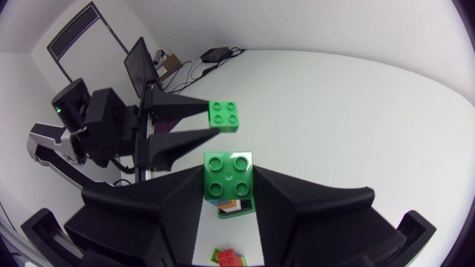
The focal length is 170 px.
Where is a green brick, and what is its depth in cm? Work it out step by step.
Position in the image: (223, 110)
Opposite edges: (223, 101), (223, 131)
Apparent size = 131 - 101 = 30 px
Actual size ≈ 3.5 cm
Depth = focal length · actual size / apparent size = 170 · 3.5 / 30 = 19.8 cm
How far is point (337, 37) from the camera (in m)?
0.476
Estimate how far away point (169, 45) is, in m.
1.921
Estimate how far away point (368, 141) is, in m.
0.276
